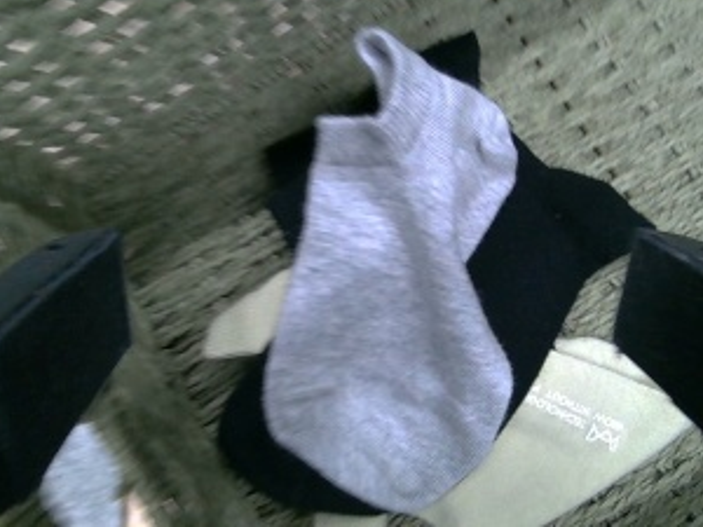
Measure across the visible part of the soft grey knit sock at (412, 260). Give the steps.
Physical span ≈ 12.3 cm
Endpoints: (364, 499), (450, 81)
Span in pixels = √((450 - 364)² + (499 - 81)²) = 427 px
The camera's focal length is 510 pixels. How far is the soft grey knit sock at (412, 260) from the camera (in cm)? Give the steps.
Depth = focal length × physical span / span in pixels = 510 × 12.3 / 427 = 14.7 cm
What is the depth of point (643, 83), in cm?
20.0
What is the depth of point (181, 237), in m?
0.199
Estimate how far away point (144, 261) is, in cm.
19.9
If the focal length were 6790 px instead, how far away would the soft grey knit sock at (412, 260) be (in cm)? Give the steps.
Depth = focal length × physical span / span in pixels = 6790 × 12.3 / 427 = 195.6 cm
